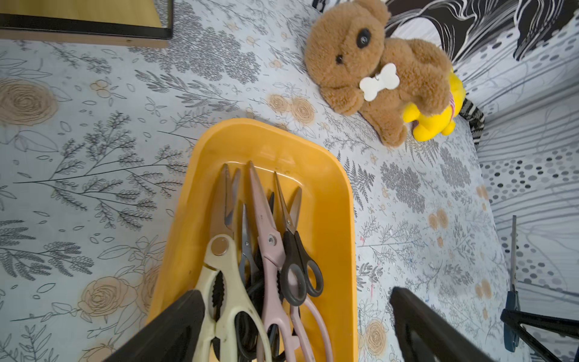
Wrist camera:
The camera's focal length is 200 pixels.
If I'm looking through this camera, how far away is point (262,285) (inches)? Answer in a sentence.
The camera is separated from point (262,285) by 7.5 inches.

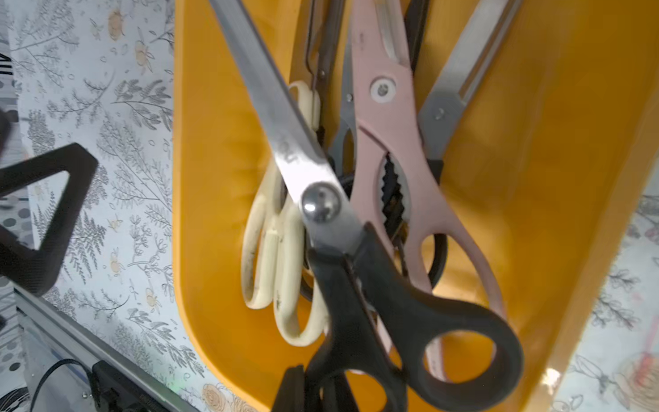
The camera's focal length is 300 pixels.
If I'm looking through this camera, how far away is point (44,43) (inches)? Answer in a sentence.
The camera is separated from point (44,43) by 11.1 inches.

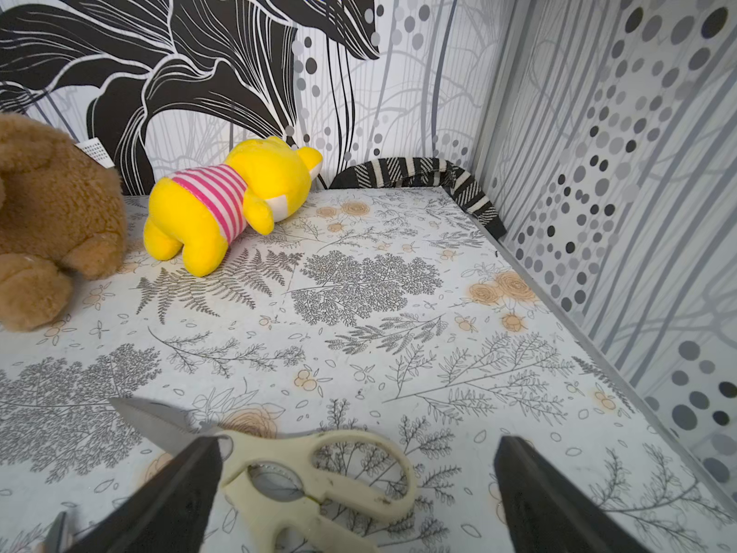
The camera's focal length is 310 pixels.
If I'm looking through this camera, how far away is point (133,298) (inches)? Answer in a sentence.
The camera is separated from point (133,298) by 10.5 inches.

